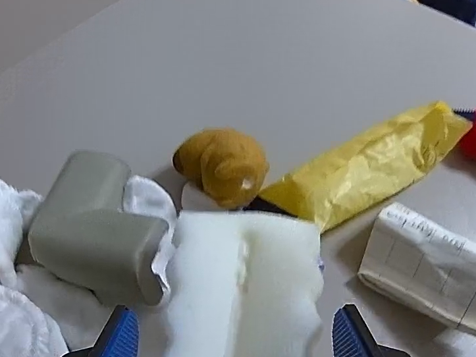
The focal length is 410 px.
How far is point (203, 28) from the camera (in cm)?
30.6
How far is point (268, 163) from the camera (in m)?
0.221
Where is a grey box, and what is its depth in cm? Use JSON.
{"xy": [98, 225], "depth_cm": 15.6}
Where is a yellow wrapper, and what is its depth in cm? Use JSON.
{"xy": [374, 166], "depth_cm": 19.8}
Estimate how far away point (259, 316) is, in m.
0.108
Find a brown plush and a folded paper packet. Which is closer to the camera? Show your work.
Brown plush: pixel (223, 159), depth ≈ 18.5 cm
Folded paper packet: pixel (440, 265), depth ≈ 16.1 cm
Compare the depths: 16.1 < 18.5
Answer: folded paper packet
